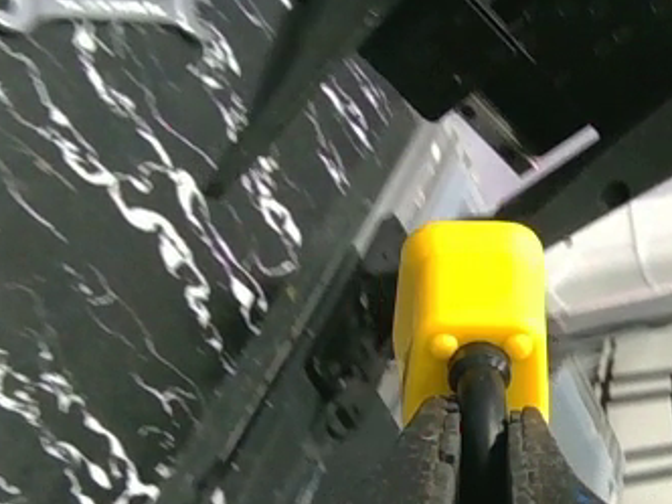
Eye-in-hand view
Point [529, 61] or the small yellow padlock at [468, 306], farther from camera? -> point [529, 61]
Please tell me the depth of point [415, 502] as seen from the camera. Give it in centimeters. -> 9.4
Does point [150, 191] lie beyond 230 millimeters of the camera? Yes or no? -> Yes.
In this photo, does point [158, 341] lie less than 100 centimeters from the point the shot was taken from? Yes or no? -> Yes.
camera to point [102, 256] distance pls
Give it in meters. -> 0.501
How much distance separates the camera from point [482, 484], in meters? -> 0.118
